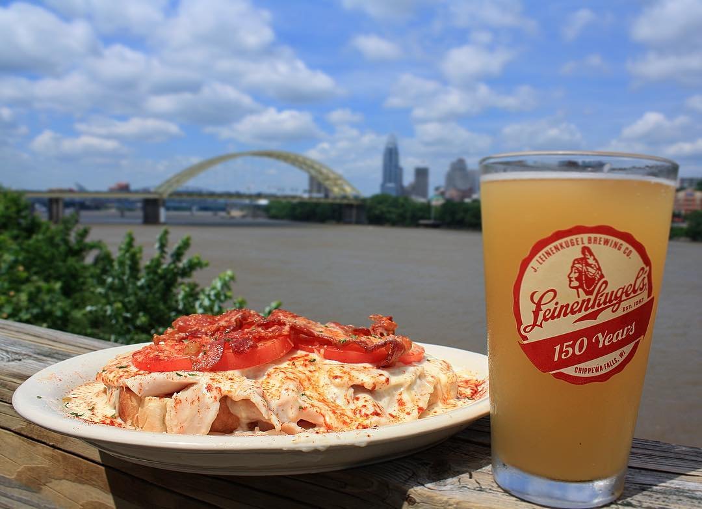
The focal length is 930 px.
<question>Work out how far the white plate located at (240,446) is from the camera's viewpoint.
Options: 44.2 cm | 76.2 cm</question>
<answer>44.2 cm</answer>
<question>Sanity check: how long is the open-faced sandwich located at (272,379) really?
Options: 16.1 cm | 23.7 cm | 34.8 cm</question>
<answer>23.7 cm</answer>
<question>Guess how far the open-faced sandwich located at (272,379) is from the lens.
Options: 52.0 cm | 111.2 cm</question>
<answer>52.0 cm</answer>
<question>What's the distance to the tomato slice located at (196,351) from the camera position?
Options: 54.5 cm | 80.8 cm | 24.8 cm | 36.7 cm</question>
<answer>54.5 cm</answer>
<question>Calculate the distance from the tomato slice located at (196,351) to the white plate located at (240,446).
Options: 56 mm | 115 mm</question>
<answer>115 mm</answer>
